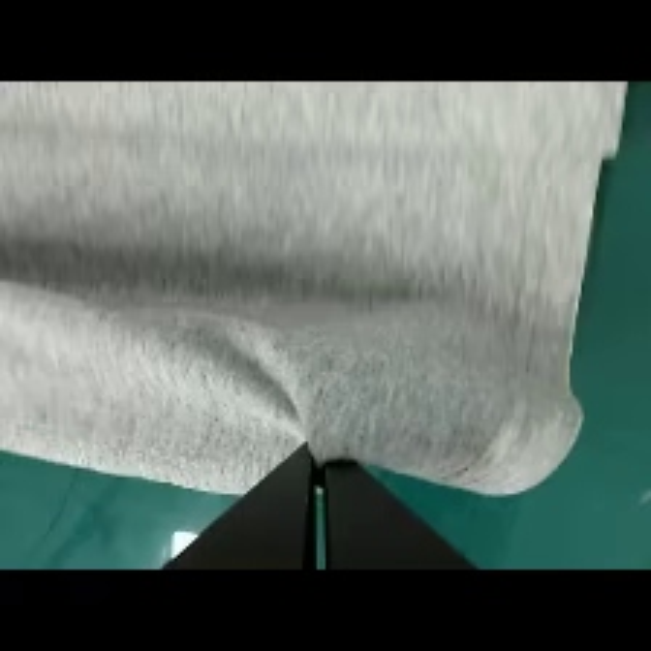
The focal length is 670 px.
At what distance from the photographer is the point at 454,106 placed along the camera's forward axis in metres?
0.233

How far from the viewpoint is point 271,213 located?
24.9 cm

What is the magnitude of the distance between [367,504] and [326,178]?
149 millimetres

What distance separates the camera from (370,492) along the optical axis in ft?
0.445

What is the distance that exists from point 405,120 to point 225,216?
74 millimetres

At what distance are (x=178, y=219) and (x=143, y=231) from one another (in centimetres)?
1.5

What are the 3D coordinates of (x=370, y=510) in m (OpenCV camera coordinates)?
(0.017, 0.028, 0.127)

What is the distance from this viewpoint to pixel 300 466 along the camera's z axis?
5.85 inches

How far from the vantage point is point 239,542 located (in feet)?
0.366

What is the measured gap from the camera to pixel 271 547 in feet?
0.362

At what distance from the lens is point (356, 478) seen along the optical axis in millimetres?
144

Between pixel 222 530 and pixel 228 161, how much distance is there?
0.171 m

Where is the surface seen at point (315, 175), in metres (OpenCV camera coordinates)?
(0.012, -0.068, 0.245)

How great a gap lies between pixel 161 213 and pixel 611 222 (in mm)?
163

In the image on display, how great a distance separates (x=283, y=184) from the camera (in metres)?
0.247

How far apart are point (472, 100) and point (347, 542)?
0.575 ft

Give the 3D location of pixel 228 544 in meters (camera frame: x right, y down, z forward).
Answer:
(-0.009, 0.030, 0.110)

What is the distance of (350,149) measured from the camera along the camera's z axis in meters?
0.241
